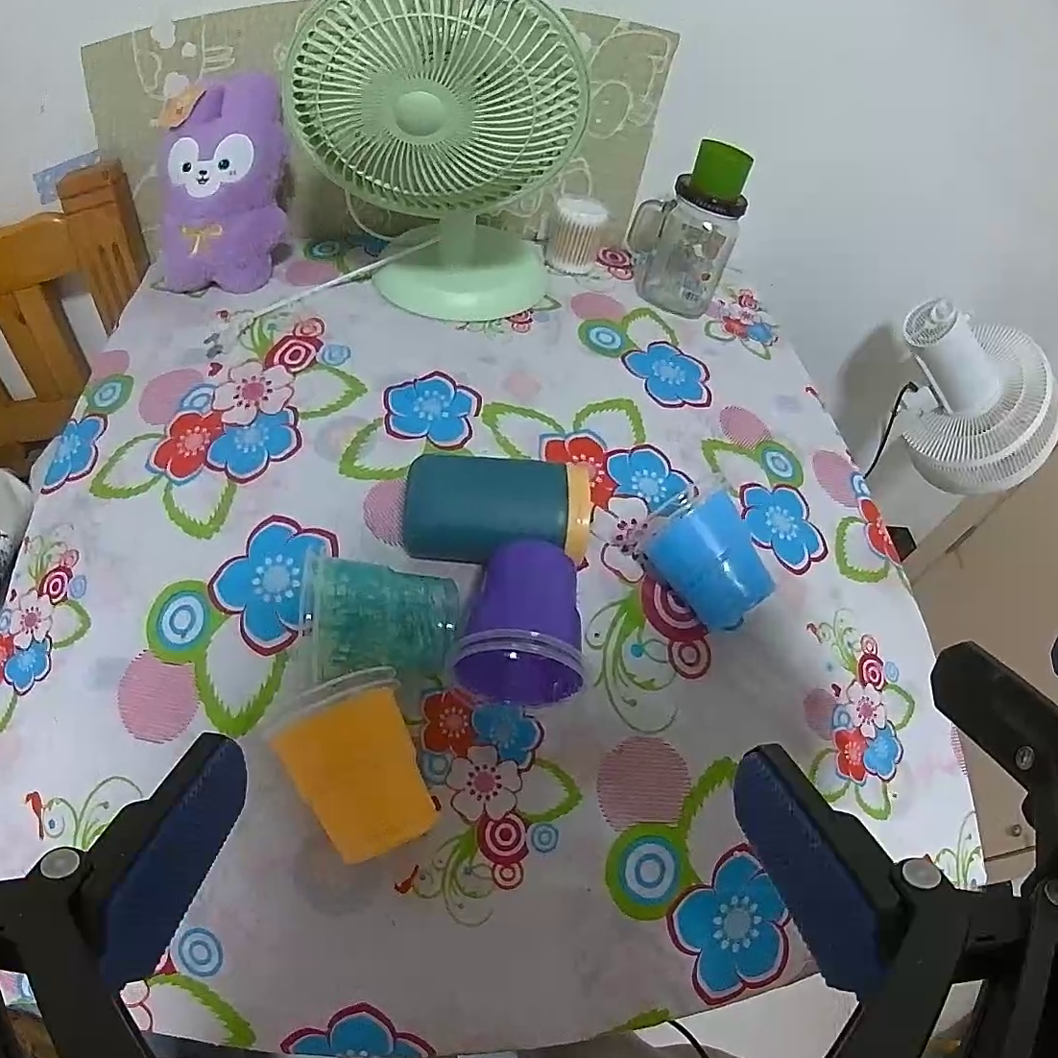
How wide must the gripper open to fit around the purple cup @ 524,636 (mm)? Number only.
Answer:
59
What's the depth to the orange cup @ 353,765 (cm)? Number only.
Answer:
25.3
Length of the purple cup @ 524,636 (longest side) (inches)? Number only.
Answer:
3.7
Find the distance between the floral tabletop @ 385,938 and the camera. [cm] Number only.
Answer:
26.1
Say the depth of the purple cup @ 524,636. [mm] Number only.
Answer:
274
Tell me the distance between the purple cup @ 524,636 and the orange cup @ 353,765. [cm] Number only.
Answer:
9.9
